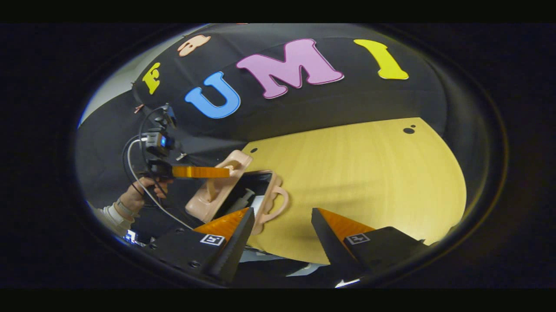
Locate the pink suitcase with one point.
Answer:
(217,191)

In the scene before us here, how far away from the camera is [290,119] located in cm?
64.2

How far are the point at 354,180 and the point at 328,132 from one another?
0.339 metres

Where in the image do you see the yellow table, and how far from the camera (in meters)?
(356,173), 0.382 meters

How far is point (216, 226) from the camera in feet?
0.314

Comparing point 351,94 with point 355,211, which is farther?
point 351,94

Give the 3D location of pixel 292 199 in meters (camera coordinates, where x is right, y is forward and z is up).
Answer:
(0.050, 0.431, -0.129)

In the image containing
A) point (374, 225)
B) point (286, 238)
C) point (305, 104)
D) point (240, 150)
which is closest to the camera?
point (374, 225)

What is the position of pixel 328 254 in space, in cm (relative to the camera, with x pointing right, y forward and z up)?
(4.4, 8.0, -8.7)

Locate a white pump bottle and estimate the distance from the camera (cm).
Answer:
(245, 197), 48.8 cm

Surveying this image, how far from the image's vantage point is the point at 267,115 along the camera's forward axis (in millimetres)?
637

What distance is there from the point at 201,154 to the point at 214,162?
0.438 feet

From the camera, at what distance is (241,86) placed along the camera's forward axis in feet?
1.587

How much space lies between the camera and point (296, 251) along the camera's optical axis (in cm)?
28.4

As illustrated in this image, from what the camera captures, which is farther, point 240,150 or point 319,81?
point 240,150

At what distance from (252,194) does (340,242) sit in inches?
18.05

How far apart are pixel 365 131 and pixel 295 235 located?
0.568m

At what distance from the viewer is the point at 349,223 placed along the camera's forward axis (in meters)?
0.099

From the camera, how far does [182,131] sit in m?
0.655

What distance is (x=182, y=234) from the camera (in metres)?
0.061
